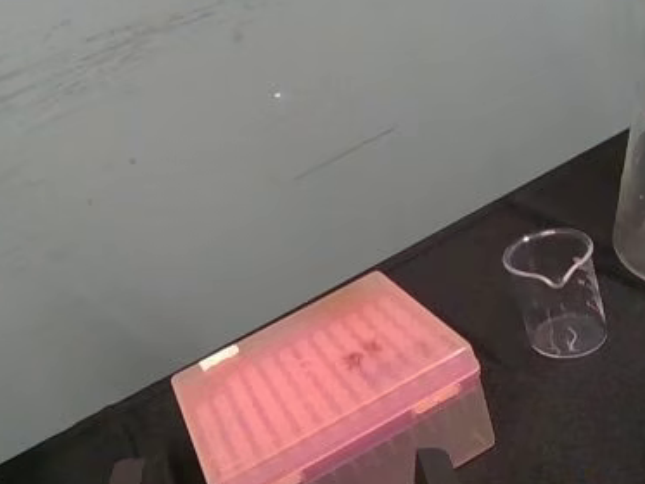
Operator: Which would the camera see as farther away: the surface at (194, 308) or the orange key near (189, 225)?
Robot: not found
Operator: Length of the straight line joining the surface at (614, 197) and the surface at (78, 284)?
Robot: 0.446 metres
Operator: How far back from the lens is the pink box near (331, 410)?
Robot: 0.277 metres
